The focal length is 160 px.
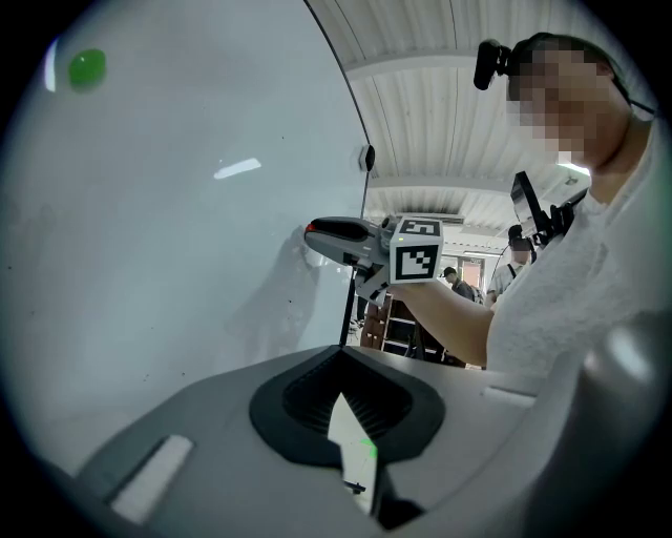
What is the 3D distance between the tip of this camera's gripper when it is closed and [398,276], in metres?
0.119

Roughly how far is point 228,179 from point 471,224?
4533mm

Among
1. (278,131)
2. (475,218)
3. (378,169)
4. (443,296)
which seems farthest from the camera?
(475,218)

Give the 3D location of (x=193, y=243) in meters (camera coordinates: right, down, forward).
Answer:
(-0.129, -0.022, 0.112)

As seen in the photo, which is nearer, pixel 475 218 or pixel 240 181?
pixel 240 181

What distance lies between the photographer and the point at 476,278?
4153 mm

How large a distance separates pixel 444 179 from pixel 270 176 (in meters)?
2.772

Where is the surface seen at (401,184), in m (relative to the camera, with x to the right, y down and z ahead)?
(1.026, -1.339, 2.279)

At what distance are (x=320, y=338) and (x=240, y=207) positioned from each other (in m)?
0.350

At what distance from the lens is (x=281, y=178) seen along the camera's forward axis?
0.201 metres

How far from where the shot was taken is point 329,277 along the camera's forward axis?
0.394m

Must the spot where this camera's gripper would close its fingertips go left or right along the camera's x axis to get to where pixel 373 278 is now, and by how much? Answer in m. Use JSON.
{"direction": "right", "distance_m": 0.045}

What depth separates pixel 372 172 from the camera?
237.1cm

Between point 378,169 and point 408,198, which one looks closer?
point 378,169

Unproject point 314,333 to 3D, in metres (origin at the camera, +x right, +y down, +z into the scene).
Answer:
(-0.055, 0.155, 0.353)

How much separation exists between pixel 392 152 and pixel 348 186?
2071 millimetres

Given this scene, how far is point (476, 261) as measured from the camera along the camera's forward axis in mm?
4160

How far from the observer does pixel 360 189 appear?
536mm

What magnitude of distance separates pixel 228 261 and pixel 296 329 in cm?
18.9

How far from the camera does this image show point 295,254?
10.21 inches

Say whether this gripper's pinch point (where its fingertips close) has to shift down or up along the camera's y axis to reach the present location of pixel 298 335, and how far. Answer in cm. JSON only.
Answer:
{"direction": "down", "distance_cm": 8.2}

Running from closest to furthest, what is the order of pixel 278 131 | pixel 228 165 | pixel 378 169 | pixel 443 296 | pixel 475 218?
1. pixel 228 165
2. pixel 278 131
3. pixel 443 296
4. pixel 378 169
5. pixel 475 218

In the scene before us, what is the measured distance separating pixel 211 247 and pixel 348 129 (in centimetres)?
47.9

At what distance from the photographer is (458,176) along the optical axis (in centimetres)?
185.5

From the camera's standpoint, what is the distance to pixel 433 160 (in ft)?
5.721

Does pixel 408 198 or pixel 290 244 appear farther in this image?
pixel 408 198

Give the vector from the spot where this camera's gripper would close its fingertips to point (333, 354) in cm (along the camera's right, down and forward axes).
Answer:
(-1.1, 0.6, -1.0)
